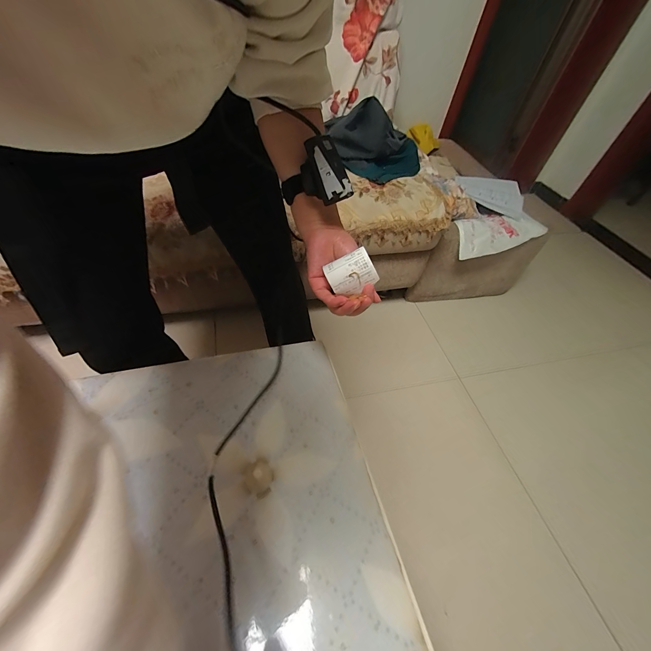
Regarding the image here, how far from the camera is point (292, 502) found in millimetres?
360

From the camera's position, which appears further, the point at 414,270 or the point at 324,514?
the point at 414,270

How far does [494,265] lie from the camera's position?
3.959 ft

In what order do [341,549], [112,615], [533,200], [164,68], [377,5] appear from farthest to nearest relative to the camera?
1. [533,200]
2. [377,5]
3. [341,549]
4. [164,68]
5. [112,615]

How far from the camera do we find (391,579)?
32.1 centimetres

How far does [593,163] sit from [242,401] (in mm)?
1874

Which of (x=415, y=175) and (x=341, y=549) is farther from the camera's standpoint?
(x=415, y=175)

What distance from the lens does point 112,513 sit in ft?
0.48

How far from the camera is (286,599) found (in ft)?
0.99

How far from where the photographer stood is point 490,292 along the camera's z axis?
132.3 centimetres

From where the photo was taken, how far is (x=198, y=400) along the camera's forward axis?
43.2 cm

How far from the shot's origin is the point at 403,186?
3.020ft

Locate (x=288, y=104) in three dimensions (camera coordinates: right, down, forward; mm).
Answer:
(-39, -237, 319)

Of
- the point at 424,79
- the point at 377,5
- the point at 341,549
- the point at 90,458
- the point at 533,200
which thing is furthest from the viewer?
the point at 533,200

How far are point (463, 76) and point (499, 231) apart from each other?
2.838 ft

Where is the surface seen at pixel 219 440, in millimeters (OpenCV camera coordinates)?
(-142, 153, 397)

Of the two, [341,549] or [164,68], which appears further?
[341,549]

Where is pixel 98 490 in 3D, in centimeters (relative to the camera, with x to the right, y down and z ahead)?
(-11.4, 8.3, 14.9)

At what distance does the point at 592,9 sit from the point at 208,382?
1.96 meters

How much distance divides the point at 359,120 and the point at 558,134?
1205mm

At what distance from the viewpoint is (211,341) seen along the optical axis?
3.396ft

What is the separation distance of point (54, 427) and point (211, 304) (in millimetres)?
932

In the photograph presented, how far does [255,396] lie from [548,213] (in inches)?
103.78
